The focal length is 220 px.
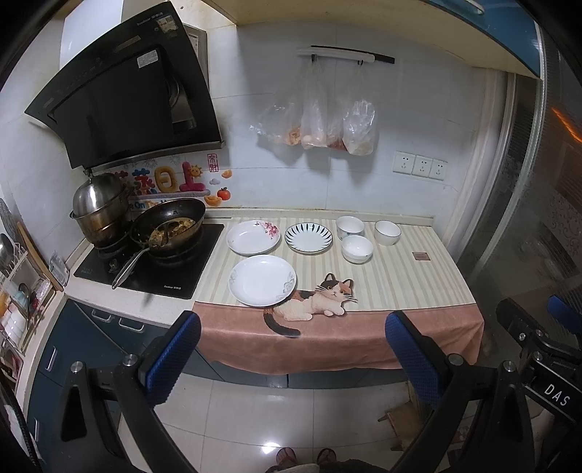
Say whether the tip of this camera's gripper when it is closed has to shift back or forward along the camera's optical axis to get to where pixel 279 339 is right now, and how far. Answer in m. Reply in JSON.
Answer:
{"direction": "forward", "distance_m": 0.440}

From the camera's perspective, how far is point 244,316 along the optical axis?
2.005ft

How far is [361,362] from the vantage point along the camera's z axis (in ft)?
2.139

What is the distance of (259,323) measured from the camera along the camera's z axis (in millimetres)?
595

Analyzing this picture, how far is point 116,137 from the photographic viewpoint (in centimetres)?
53.4

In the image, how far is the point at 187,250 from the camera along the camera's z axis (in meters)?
0.742

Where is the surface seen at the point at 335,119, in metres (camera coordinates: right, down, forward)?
(0.143, -0.420, 0.663)

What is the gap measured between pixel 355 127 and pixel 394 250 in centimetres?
50.0

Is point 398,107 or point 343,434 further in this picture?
point 343,434

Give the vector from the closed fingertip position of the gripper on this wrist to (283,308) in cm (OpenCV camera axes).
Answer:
(-2.8, 15.2, 50.7)

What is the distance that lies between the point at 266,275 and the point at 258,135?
52.3 centimetres

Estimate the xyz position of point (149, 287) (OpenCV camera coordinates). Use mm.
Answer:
(-505, 152, 663)

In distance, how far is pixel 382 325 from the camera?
58.9 centimetres

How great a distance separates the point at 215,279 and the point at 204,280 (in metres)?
0.036

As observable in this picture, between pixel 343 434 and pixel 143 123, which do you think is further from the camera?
pixel 343 434

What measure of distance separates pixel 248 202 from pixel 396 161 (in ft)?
2.182

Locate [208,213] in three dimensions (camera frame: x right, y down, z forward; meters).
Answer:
(-0.398, -0.148, 0.994)

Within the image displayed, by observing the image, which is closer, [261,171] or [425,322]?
[425,322]

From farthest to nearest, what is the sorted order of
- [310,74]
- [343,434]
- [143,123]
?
[343,434] → [310,74] → [143,123]

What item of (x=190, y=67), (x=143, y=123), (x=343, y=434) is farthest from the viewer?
(x=343, y=434)

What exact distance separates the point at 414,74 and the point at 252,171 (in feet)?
2.531

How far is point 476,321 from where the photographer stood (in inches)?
21.78

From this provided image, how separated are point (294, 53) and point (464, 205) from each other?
910 mm

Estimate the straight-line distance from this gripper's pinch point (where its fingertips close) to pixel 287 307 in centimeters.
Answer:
53.2

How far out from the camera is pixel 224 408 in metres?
0.972

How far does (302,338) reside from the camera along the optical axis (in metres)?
0.569

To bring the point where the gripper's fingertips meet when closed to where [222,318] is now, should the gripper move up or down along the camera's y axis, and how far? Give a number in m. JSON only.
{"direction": "down", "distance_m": 0.180}
